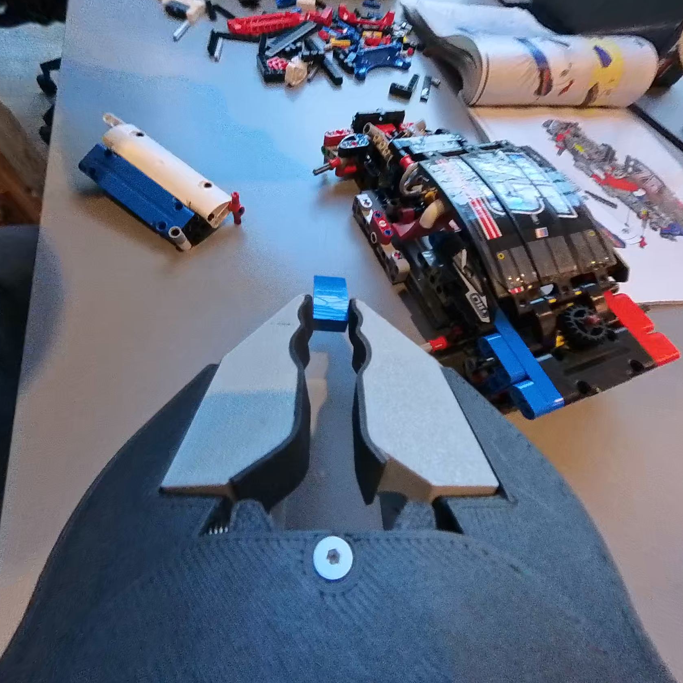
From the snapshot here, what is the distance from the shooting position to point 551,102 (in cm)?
33.7

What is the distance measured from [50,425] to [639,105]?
24.70 inches

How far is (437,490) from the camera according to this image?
65 millimetres

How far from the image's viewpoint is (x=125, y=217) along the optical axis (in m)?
0.212

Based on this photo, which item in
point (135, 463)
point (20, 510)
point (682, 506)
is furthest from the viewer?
point (682, 506)

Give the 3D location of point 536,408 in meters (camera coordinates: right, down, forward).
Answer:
(0.078, 0.027, 0.135)

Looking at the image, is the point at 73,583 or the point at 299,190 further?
the point at 299,190

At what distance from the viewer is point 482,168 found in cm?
17.0

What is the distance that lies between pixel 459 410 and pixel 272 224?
19.2 cm

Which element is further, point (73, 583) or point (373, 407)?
point (373, 407)

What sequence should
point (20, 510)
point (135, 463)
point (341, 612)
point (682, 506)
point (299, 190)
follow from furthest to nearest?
point (299, 190) → point (682, 506) → point (20, 510) → point (135, 463) → point (341, 612)

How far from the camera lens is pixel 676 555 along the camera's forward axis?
0.162 m

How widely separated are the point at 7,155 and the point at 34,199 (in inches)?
4.45

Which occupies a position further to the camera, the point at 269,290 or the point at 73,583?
the point at 269,290

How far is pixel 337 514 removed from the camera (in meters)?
0.150

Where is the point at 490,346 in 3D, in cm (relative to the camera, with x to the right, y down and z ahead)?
(6.6, 0.2, 14.6)

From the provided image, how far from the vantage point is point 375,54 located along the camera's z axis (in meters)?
0.344

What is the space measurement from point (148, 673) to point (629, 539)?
0.209m

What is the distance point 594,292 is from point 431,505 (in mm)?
151

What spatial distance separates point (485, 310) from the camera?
0.146 meters

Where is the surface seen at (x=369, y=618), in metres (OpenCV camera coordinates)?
(0.004, 0.037, 0.045)

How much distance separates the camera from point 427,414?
3.18 inches

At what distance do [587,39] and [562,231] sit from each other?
0.328 metres
